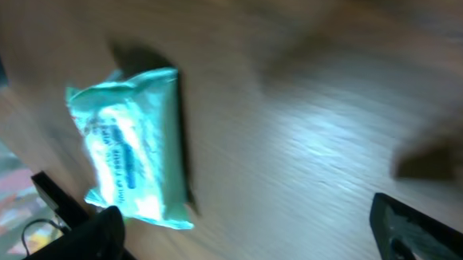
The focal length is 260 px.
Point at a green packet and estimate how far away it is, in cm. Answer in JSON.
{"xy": [124, 112], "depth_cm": 14.5}
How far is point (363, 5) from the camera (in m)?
0.084
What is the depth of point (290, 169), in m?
0.131
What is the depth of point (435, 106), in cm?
8.4
